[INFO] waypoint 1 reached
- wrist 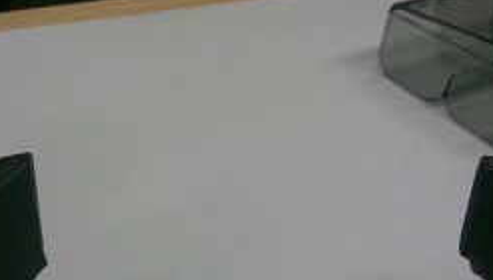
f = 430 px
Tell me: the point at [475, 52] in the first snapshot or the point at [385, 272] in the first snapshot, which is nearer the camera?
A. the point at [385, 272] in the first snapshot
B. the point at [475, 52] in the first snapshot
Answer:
A.
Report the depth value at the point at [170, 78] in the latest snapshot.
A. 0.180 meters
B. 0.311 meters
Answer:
B.
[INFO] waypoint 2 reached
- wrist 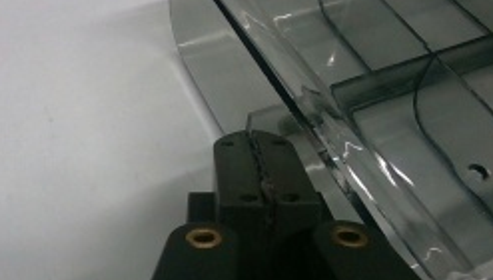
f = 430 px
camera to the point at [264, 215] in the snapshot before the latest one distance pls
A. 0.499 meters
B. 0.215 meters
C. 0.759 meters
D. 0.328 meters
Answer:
B.
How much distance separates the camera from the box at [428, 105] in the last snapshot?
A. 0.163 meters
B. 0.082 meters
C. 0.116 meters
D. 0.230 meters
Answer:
A.
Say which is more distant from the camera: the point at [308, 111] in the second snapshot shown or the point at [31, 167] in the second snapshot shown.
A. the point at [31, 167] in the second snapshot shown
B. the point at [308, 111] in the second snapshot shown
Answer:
A.
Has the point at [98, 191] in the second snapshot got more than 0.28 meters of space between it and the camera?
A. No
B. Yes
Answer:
A.
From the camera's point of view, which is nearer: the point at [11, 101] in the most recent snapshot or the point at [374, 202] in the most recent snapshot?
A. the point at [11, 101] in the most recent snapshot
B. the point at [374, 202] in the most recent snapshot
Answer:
B.
